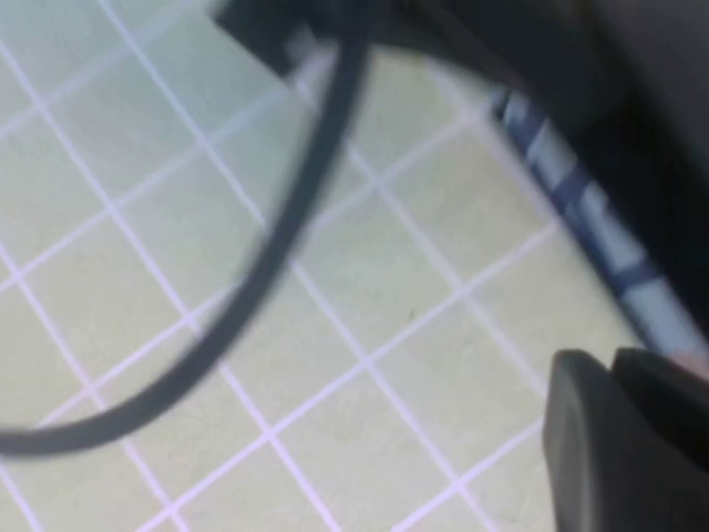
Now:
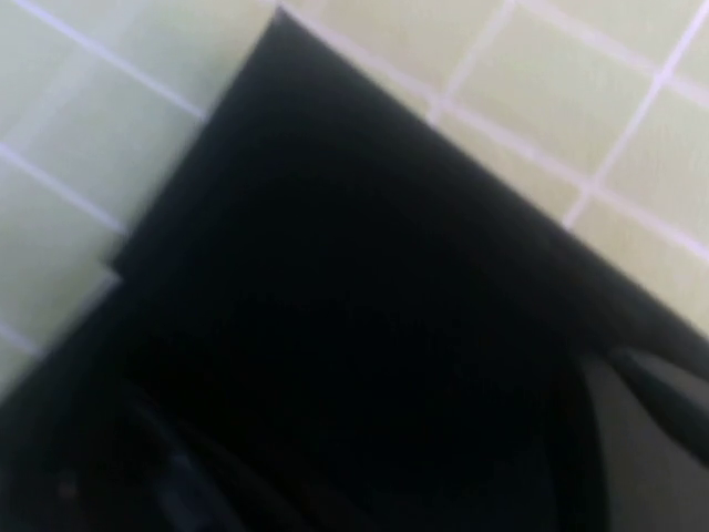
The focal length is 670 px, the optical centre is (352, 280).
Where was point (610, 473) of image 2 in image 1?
on the gripper
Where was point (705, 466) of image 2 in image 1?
on the gripper
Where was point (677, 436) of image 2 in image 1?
on the gripper
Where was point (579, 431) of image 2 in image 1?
on the gripper
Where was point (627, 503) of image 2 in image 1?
on the gripper
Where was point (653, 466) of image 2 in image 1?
on the gripper
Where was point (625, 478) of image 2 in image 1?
on the gripper
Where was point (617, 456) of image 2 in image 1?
on the gripper
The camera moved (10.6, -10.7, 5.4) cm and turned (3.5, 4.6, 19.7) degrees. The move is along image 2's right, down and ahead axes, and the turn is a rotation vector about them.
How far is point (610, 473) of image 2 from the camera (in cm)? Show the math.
In image 1: it moves with the camera, so can't triangulate
Depth by eye ≈ 7.9 cm
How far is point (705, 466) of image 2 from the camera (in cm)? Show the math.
In image 1: it moves with the camera, so can't triangulate
Depth by eye ≈ 8.3 cm
